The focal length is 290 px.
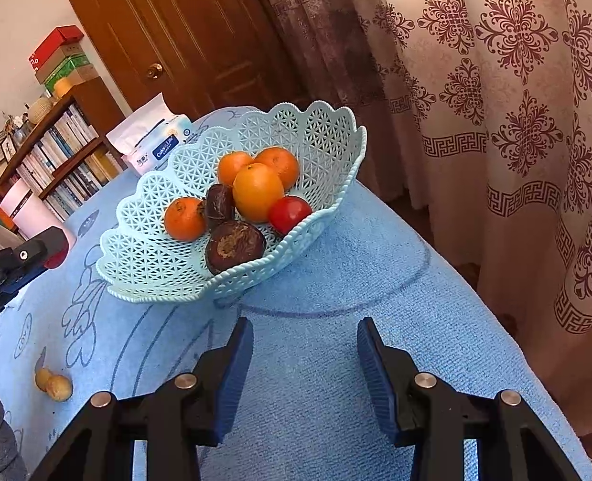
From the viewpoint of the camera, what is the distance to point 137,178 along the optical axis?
453mm

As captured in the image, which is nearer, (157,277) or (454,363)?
(454,363)

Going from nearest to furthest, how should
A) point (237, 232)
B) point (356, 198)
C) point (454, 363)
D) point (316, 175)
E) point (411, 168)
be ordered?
point (454, 363), point (237, 232), point (356, 198), point (316, 175), point (411, 168)

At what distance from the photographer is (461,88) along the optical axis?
457 mm

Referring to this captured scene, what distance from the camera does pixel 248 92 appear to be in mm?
1177

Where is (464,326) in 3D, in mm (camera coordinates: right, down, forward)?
(76, 38, 112)

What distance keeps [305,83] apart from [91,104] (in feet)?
2.941

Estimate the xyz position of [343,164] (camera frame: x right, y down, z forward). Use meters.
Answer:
(0.033, -0.053, 0.199)

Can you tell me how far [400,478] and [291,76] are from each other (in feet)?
4.429

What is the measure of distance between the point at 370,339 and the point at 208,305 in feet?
0.400

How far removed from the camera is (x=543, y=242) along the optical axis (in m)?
0.401

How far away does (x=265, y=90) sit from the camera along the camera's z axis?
1.179 meters

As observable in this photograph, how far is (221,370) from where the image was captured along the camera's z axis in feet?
0.271

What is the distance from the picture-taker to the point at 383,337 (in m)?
0.124

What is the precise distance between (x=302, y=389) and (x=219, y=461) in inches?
2.18

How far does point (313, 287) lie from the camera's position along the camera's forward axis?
16.4 cm

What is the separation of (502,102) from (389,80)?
53.7cm

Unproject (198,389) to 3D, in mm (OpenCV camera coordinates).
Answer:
(-28, 42, 72)

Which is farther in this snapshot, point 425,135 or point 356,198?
point 425,135

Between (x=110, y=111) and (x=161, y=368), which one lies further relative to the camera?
(x=110, y=111)

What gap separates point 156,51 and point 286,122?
1186 millimetres

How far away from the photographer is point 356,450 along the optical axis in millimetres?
91

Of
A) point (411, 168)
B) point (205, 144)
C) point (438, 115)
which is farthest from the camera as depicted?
point (411, 168)
